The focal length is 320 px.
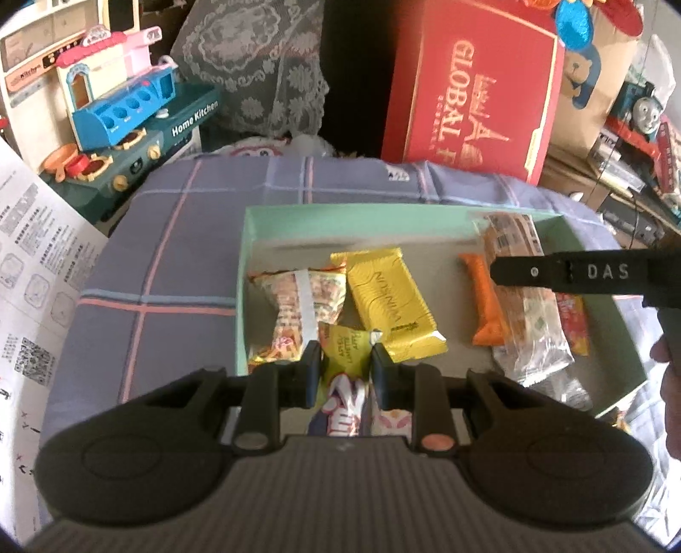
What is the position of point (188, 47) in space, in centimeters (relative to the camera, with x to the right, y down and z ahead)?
(-46.8, -68.1, 69.0)

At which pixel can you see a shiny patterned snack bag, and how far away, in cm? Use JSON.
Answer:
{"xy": [294, 306], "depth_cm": 21.9}

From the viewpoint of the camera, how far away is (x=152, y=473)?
0.043 metres

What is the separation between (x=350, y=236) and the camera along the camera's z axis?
31.2cm

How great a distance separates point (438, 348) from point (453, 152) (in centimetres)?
42.9

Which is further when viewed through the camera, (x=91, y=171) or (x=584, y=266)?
(x=91, y=171)

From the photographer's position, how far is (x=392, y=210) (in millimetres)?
297

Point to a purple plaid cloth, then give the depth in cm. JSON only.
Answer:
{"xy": [170, 238], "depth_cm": 31.3}

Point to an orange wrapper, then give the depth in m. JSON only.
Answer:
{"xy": [483, 306], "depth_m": 0.277}

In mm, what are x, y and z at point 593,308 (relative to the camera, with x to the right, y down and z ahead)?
(301, 43, 290)

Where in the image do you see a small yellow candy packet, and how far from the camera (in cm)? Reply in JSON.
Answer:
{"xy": [346, 350], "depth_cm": 14.0}

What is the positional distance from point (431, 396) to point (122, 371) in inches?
10.33

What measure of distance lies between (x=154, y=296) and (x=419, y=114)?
502 millimetres

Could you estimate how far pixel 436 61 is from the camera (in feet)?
1.471

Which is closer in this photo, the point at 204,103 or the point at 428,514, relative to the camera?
the point at 428,514

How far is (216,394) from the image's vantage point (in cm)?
8.1

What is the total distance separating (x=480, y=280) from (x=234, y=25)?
93.0cm

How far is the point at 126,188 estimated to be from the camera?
0.478 m

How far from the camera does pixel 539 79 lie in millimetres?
440

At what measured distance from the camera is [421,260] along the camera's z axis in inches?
12.76

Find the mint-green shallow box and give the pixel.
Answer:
[251,238]

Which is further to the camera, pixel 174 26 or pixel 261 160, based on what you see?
pixel 174 26

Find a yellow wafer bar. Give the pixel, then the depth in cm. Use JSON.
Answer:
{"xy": [390, 298], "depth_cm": 26.8}
